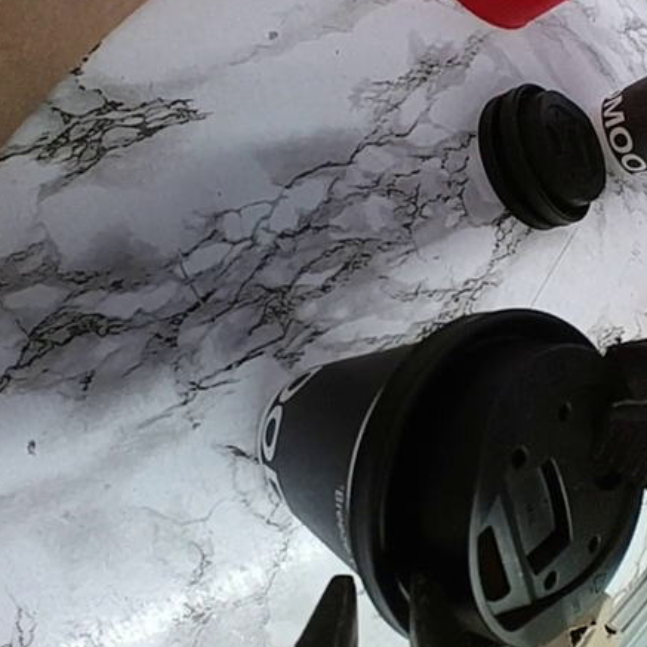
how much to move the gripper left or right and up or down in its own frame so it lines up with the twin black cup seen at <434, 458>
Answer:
1.0 centimeters right, 2.5 centimeters up
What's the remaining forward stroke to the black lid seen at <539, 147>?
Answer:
20.4 centimeters
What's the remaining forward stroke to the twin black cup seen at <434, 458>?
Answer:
1.4 centimeters
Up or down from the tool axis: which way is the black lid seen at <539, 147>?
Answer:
Up
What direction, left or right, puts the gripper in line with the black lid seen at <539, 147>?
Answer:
Right
